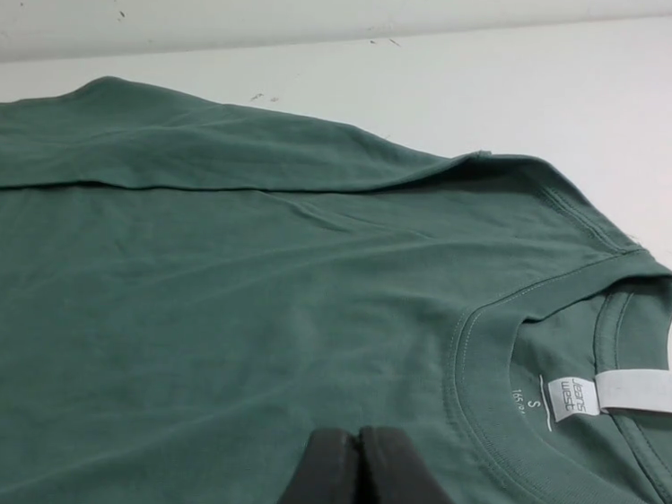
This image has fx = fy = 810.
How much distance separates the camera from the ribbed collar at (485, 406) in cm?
31.2cm
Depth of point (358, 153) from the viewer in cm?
51.4cm
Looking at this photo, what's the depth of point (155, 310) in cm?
38.7cm
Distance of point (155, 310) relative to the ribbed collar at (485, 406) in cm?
16.5cm
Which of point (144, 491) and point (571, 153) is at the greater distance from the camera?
Point (571, 153)
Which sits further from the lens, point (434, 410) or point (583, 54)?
Point (583, 54)
